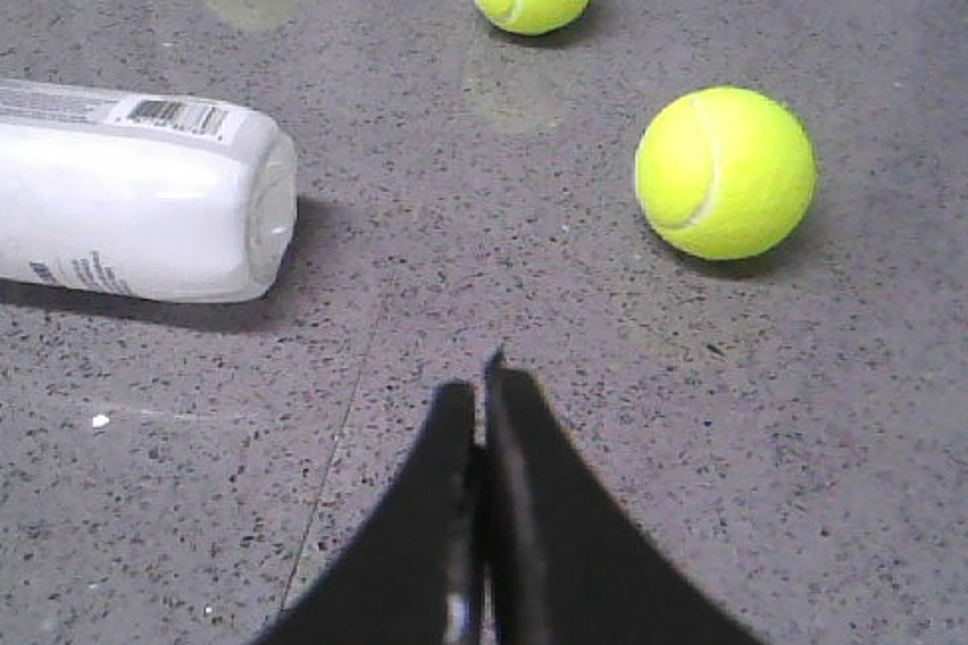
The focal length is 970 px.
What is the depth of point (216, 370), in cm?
34.1
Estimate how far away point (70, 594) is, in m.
0.278
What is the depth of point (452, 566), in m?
0.076
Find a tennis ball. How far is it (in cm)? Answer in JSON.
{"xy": [723, 165], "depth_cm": 35.3}
